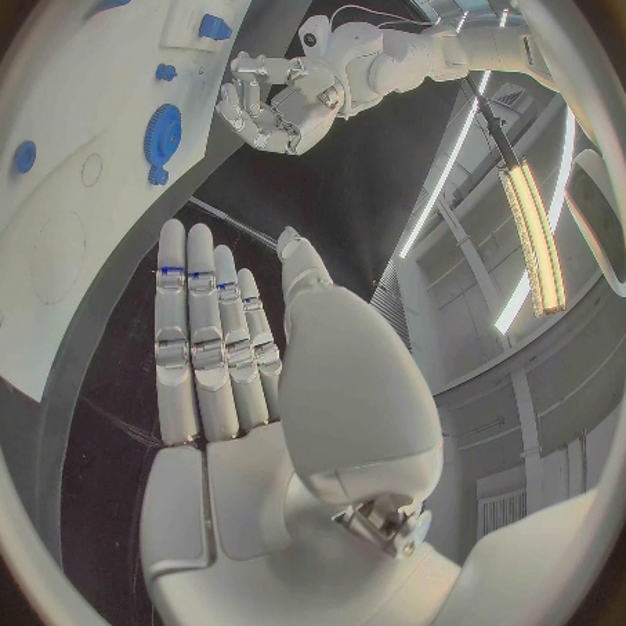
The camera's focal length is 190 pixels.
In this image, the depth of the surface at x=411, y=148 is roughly 828 millimetres.
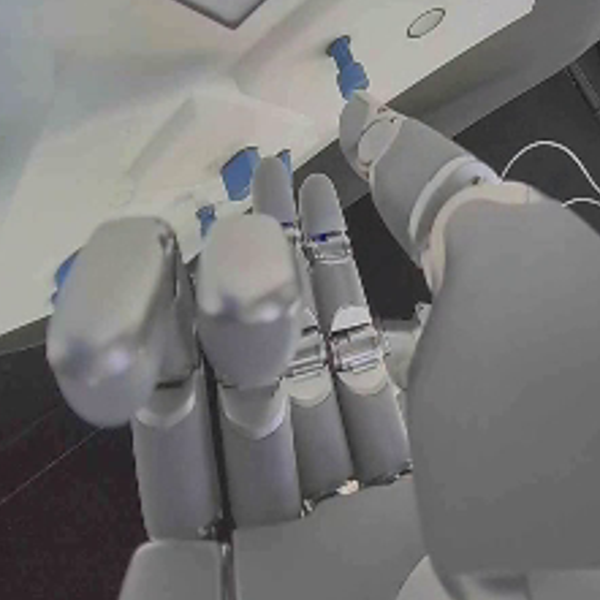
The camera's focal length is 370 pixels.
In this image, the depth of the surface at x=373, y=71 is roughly 194 millimetres.
